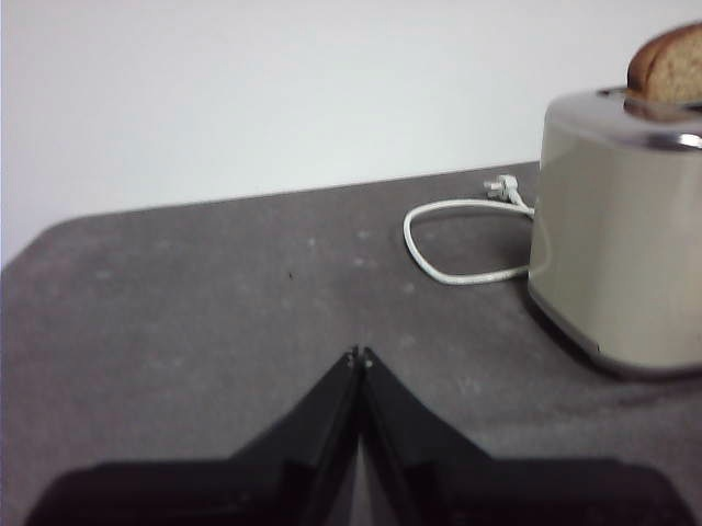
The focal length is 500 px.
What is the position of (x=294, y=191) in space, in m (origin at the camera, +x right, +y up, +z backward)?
(-0.103, 0.117, -0.800)

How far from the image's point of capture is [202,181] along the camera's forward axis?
76.8 cm

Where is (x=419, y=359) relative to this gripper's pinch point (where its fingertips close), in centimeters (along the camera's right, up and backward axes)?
(4.9, -5.1, -27.0)

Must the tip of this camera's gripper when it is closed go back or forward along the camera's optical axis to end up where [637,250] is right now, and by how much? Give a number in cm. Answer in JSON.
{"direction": "forward", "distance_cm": 17.5}

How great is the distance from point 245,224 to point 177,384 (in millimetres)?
328

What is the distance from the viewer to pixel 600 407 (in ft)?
1.12

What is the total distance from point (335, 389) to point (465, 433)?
0.837 feet

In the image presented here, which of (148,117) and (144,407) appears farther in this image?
(148,117)

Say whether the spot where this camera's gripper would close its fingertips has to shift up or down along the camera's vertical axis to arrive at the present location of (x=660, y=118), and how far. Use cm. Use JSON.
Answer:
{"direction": "up", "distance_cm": 11.5}

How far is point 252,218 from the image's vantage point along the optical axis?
704 mm

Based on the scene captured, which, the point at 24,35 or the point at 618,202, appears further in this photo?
the point at 24,35

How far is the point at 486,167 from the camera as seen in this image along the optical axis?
0.83m

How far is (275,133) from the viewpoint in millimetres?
754

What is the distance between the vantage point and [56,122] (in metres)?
0.70

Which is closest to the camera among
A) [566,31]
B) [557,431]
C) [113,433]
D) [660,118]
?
[660,118]

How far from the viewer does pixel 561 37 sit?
2.489ft

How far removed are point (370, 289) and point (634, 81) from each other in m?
0.28

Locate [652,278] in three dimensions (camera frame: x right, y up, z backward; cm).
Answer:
(18.2, -0.9, -31.0)

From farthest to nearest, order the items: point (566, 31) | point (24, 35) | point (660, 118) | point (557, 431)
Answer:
point (566, 31)
point (24, 35)
point (557, 431)
point (660, 118)

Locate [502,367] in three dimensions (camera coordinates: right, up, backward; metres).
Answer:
(0.112, -0.081, -0.386)

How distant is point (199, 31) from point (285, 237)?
12.21 inches

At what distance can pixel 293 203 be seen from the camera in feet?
2.45

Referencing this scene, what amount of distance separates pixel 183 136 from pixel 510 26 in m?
0.51

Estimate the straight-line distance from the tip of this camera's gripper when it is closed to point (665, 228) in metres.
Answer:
0.24

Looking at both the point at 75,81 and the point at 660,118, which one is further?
the point at 75,81

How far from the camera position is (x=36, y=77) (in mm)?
671

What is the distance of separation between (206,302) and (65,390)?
0.482 feet
